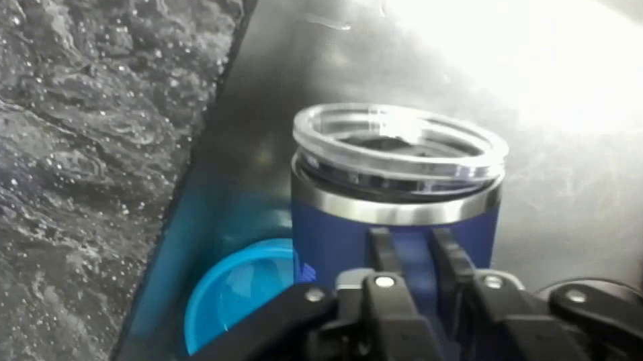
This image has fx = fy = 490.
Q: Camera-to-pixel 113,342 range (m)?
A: 0.210 m
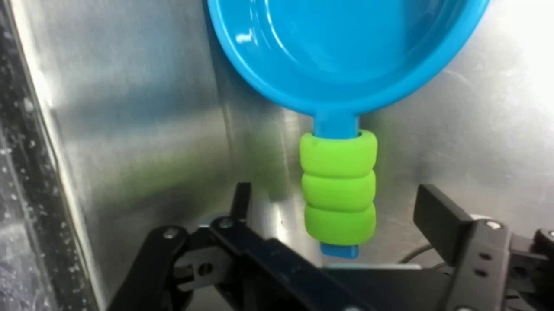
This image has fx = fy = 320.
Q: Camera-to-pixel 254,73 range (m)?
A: 0.153 m
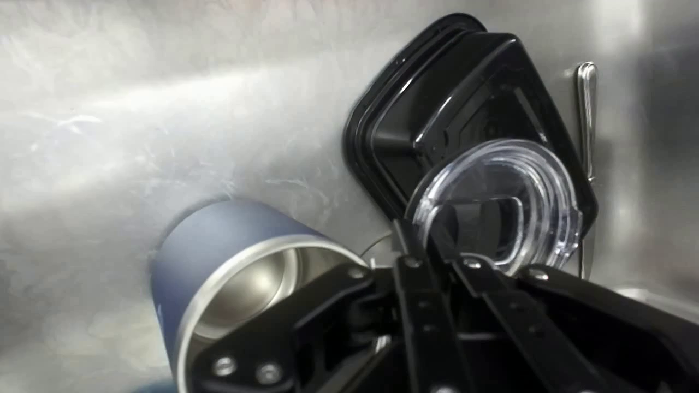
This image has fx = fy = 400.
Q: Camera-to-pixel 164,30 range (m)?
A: 0.205 m
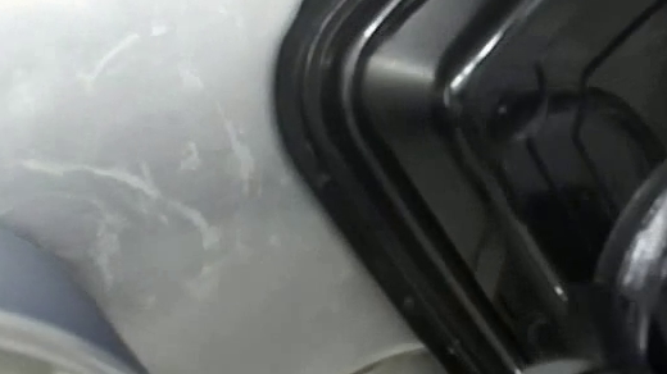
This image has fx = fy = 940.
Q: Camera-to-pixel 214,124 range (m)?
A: 0.228 m
